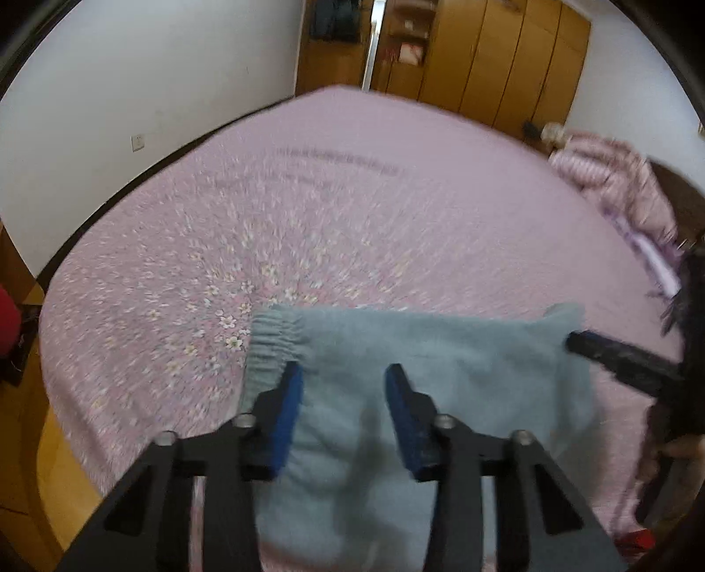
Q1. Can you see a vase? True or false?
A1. false

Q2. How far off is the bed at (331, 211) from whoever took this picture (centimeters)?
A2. 28.6 cm

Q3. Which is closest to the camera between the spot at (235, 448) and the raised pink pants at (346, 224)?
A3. No raised pink pants in view, so I can't say.

